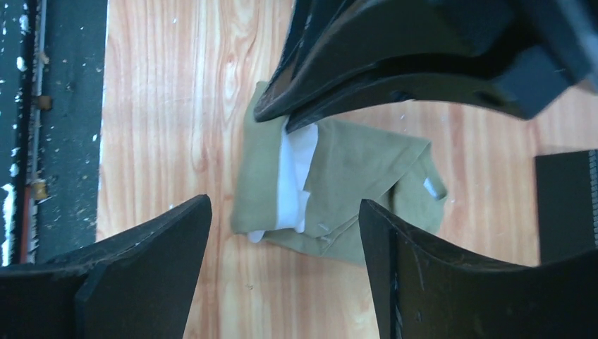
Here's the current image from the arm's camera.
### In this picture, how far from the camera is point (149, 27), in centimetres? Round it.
Estimated at 19 centimetres.

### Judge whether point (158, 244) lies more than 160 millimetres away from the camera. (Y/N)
N.

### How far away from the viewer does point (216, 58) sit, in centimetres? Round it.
The camera is 20 centimetres from point (216, 58).

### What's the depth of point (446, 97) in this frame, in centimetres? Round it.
9 centimetres from the camera.

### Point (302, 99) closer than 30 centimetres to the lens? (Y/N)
Y.

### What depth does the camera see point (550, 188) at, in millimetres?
Maybe 270 millimetres.

